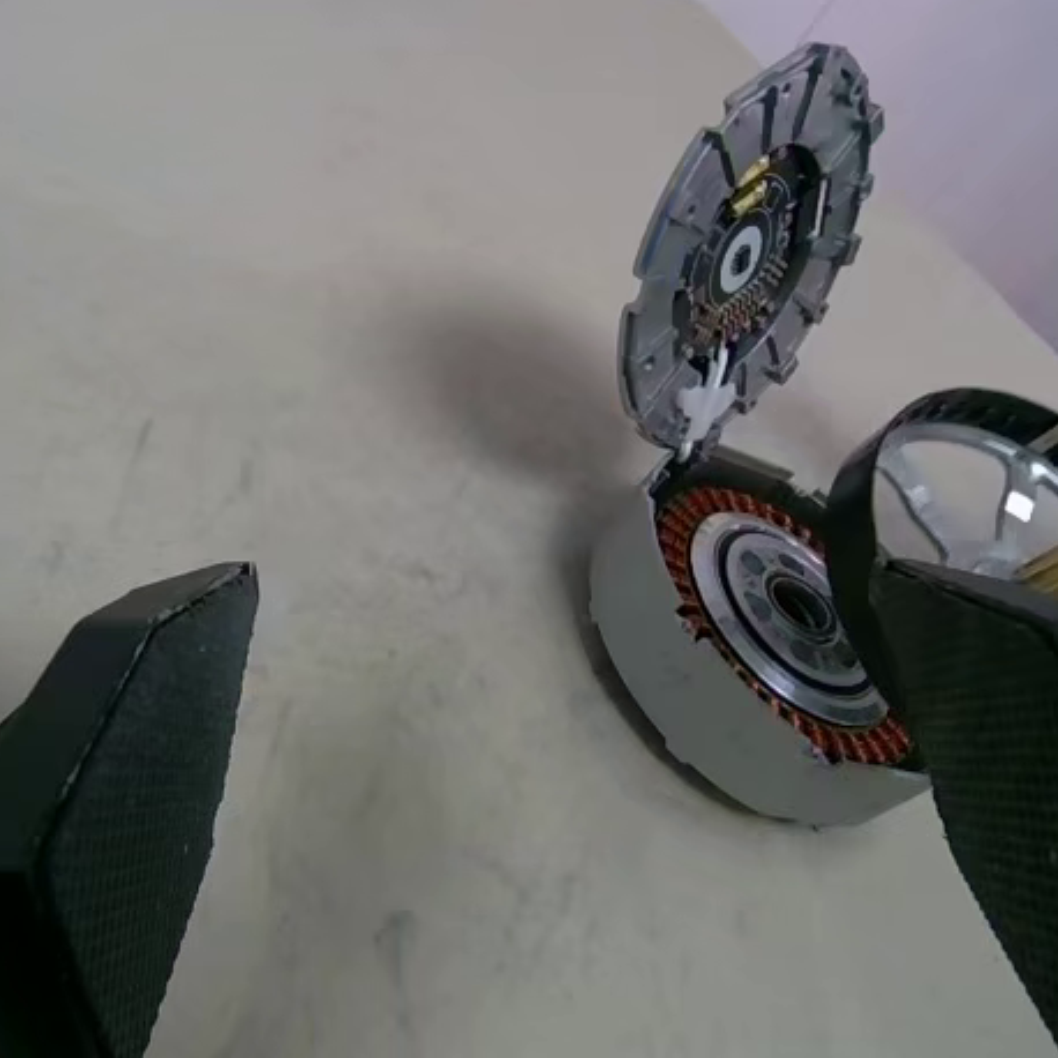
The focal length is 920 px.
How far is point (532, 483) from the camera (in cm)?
22.6
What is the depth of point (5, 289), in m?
0.18
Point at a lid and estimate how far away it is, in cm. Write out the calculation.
Location: (747, 243)
Edges: (645, 434), (849, 56)
Size in pixels = √((849 - 645)² + (434 - 56)²) = 430 px
Real size ≈ 8.7 cm
Depth = focal length × real size / size in pixels = 920 × 8.7 / 430 = 18.6 cm
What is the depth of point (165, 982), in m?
0.08
